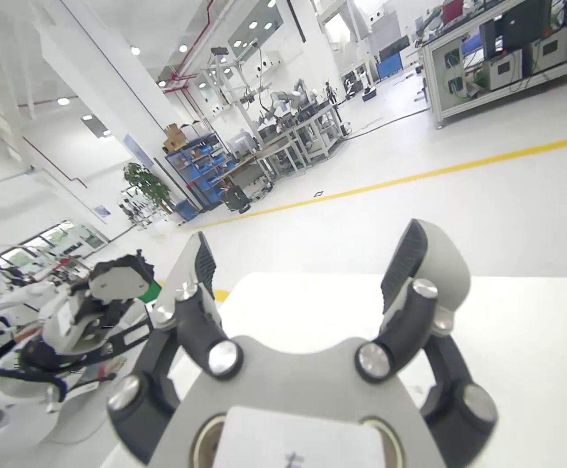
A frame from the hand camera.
Query: How far is the point at <161, 139> from me, looking through this camera?
Result: 4.31 m.
Query: What is the Euclidean distance between the point at <433, 182> and the point at <74, 221>?
Result: 8.31 m.
Query: From where the camera stands, is the point at <363, 101> or the point at <270, 127> closer?
Result: The point at <270, 127>.
Query: Estimate how far from the lens the point at <436, 96> is.
Result: 2.32 m.
Query: From this vantage point, how far off is the point at <74, 221>?
Result: 5.47 m.
Query: In the actual world, the point at <363, 101> is how far from the point at <183, 184>?
Result: 5.40 m.
Query: Which one is farther, camera-wise: the point at <183, 184> or the point at <433, 182>?
Result: The point at <183, 184>.
Query: Find the real distance, not the image one, between the point at <270, 127> and the point at <436, 96>.
Result: 2.87 m.
